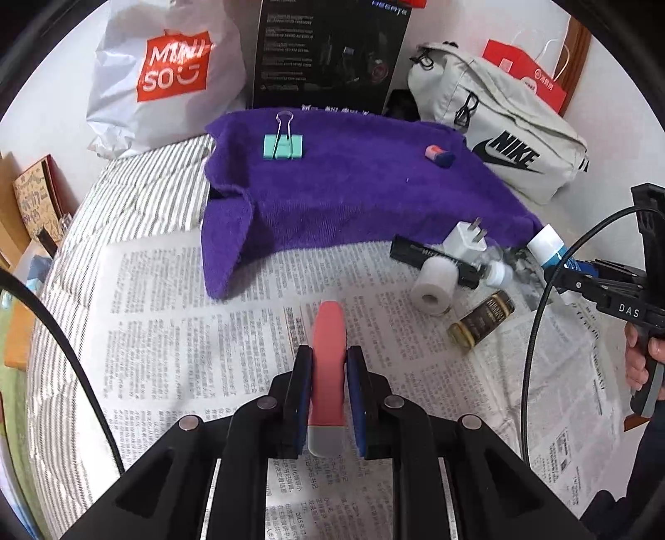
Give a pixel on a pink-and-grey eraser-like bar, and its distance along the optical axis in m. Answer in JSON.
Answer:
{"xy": [327, 366], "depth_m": 0.111}

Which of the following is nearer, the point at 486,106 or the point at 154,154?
the point at 154,154

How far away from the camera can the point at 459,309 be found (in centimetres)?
17.8

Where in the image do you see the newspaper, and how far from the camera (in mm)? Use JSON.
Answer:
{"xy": [208, 316], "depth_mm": 145}

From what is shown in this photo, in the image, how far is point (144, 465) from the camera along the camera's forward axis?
4.2cm

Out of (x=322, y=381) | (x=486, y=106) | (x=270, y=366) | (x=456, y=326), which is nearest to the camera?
(x=322, y=381)

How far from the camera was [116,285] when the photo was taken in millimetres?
139

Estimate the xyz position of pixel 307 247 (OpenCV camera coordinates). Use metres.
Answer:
(-0.015, -0.030, 0.185)

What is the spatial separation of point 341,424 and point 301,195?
0.183 metres

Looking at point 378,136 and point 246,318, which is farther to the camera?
point 378,136

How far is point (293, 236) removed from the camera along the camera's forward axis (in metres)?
0.174

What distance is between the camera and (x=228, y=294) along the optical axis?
0.156 m

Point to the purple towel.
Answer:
(353, 195)

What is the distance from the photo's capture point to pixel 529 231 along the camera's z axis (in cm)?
21.8

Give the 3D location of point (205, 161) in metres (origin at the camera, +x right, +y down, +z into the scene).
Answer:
(-0.139, -0.145, 0.240)

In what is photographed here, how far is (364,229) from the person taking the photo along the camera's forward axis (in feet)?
0.599

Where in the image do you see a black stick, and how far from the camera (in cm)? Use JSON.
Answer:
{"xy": [420, 256], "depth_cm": 18.6}

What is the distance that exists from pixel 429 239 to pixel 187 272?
19.3cm

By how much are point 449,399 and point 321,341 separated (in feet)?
0.306

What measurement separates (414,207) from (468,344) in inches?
4.18

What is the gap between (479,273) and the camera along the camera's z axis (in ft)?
0.623
